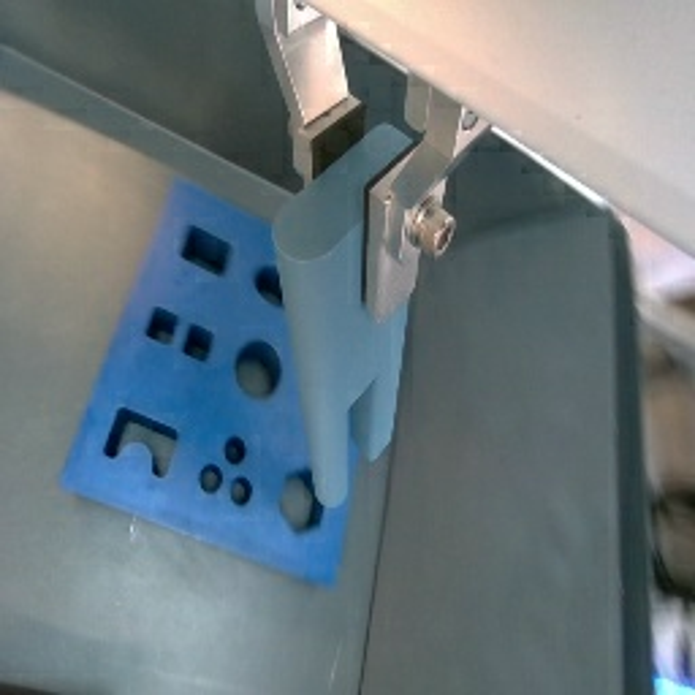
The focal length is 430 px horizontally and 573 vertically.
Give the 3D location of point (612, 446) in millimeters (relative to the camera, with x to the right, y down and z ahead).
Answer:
(231, 63, 356)

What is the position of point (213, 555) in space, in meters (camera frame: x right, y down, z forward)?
(-0.116, 0.143, 0.387)

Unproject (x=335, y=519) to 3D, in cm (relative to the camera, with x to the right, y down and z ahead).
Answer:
(-0.4, 11.6, 37.9)

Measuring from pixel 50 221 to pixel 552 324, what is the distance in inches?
19.62

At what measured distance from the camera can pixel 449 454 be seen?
1.404 feet

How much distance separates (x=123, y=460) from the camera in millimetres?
337

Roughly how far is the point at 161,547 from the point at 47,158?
31.0cm

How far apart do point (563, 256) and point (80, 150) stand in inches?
19.91

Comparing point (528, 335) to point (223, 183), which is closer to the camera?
point (528, 335)

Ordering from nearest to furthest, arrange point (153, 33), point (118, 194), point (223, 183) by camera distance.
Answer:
point (153, 33)
point (118, 194)
point (223, 183)

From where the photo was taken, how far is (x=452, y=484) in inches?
16.36

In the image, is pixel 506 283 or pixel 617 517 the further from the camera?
pixel 506 283

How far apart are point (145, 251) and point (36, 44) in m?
0.194

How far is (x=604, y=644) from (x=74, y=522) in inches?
16.97

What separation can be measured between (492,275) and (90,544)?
1.448 feet

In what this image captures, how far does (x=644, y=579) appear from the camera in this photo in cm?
32.8

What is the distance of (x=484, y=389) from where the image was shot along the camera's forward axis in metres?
0.432

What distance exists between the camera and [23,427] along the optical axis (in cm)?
36.2

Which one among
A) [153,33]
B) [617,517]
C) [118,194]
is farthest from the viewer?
[118,194]

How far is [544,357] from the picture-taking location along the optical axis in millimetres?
411

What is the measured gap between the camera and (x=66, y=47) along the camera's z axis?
42.9 centimetres

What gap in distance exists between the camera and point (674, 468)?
0.816 metres
